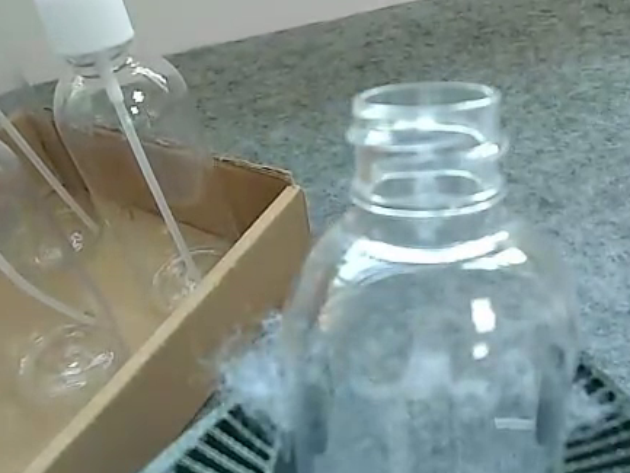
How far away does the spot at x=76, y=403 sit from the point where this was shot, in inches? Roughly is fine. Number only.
9

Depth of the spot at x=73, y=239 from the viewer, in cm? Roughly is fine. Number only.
29

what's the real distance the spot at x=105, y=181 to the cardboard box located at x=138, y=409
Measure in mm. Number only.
73

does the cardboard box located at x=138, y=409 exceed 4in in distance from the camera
yes

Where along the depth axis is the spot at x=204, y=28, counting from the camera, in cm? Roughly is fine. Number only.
41

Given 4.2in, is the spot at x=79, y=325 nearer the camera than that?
no

